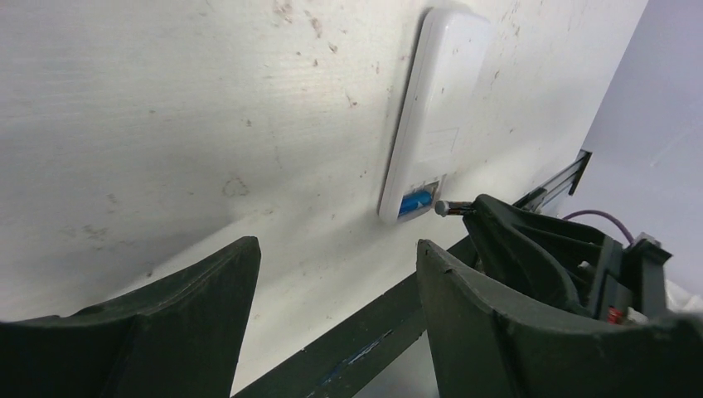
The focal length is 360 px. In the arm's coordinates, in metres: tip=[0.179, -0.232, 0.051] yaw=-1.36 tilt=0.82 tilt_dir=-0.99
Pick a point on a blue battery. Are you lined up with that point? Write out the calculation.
Blue battery: at (418, 199)
Where the gripper would land if it went straight down: (275, 200)
Offset right in the picture ≈ 0.105 m
Offset up in the picture ≈ -0.044 m
Picture right, in the arm's axes = (cos(yaw), sin(yaw)) = (cos(-1.36), sin(-1.36)) = (0.209, -0.978)
Picture up, in the arm's axes = (-sin(yaw), cos(yaw)) = (0.978, 0.209)
Move = offset right · picture right + offset up · picture up = 0.105 · (0.209, -0.978) + (-0.044) · (0.978, 0.209) = (-0.021, -0.112) m
Target = tip + move = (0.179, -0.232) + (-0.021, -0.112) = (0.158, -0.344) m
Distance to move = √((-0.021)² + (-0.112)²) = 0.114 m
Lined up (within 0.02 m)? 0.114 ≥ 0.02, so no
